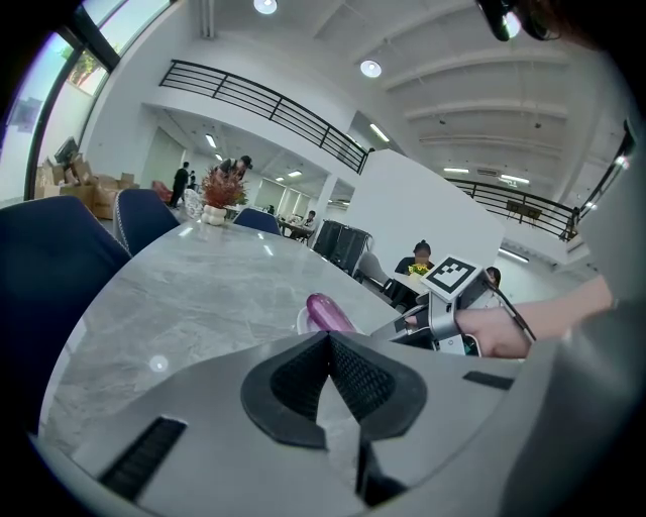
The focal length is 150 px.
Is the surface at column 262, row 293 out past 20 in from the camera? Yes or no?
no
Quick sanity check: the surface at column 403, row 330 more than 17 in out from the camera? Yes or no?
no
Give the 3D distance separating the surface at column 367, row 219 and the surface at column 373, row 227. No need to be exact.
13 in
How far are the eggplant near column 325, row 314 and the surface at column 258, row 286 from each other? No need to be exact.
7 in
